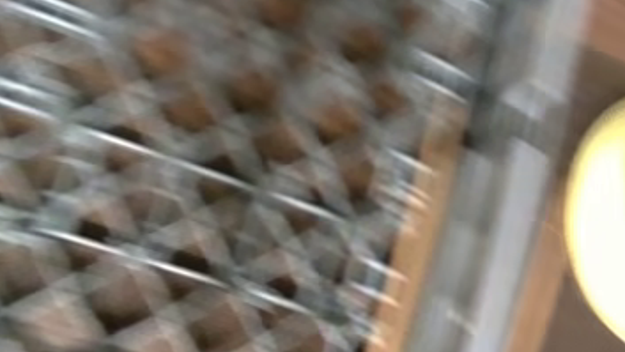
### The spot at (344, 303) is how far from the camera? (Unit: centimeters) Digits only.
33.2

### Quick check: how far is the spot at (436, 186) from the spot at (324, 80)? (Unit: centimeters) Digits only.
9.3

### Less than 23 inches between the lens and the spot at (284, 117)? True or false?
True

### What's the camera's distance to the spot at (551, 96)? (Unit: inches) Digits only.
11.1

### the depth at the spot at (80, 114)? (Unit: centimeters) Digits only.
31.0

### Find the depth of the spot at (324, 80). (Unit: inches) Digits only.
13.8

